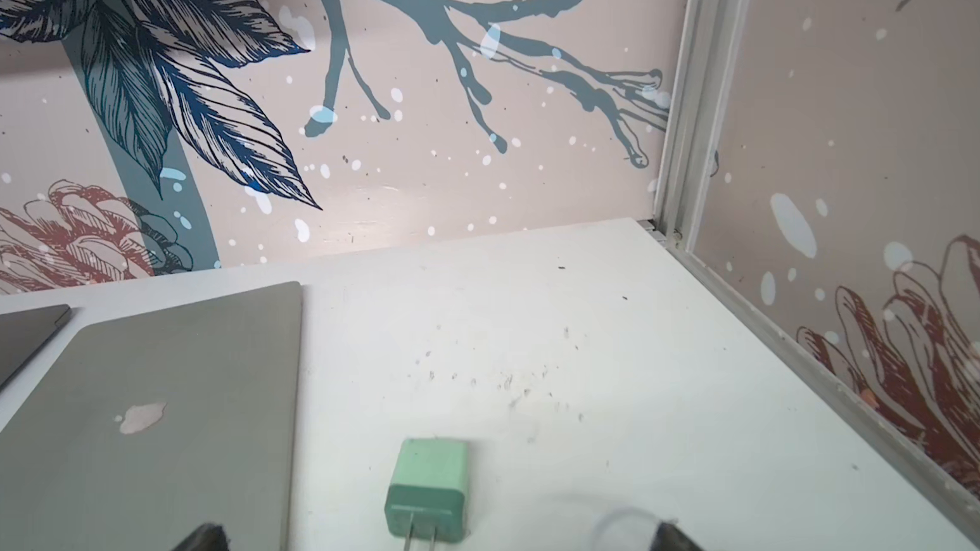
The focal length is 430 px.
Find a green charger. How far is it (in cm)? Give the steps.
Location: (427, 491)
Edge pixels: (387, 496), (465, 502)
Span in pixels = √((465 − 387)² + (502 − 496)²) = 78 px
Real span ≈ 4.1 cm
Distance from the camera = focal length × real span ÷ span in pixels = 430 × 4.1 ÷ 78 = 22.6 cm
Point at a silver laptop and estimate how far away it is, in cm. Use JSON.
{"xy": [145, 444], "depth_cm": 28.4}
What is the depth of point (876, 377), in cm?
32.8
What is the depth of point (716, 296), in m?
0.380
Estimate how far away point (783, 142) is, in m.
0.390
